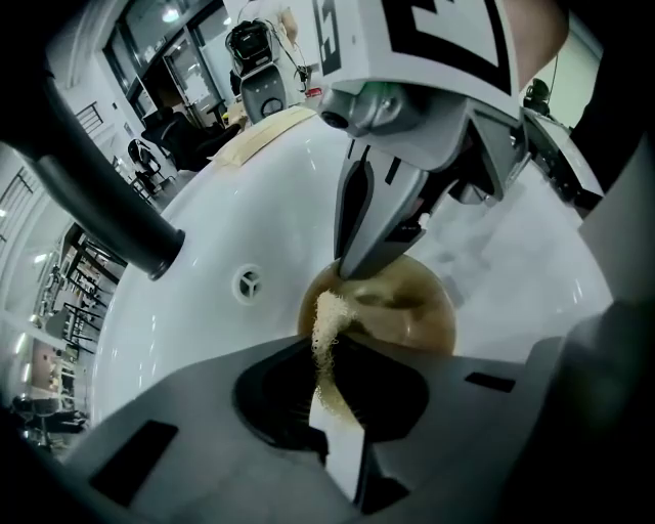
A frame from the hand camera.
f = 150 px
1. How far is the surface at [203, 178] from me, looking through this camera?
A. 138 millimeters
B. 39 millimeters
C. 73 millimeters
A. 138 millimeters
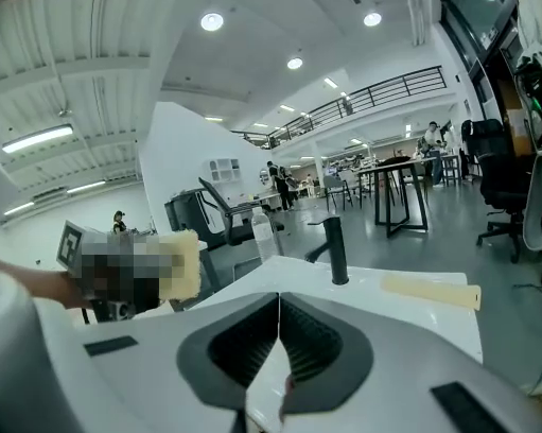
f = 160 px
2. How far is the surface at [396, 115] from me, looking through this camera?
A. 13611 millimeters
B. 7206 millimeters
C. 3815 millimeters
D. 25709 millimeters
C. 3815 millimeters
